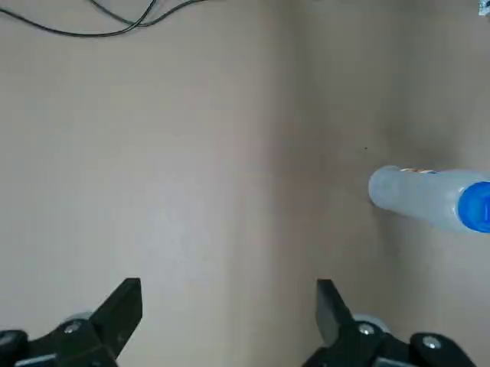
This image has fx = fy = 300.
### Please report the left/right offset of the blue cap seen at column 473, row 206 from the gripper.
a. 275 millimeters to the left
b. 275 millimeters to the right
b

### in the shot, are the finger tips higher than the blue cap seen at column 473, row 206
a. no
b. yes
a

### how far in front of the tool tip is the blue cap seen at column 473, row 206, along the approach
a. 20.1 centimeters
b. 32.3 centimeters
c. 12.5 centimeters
a

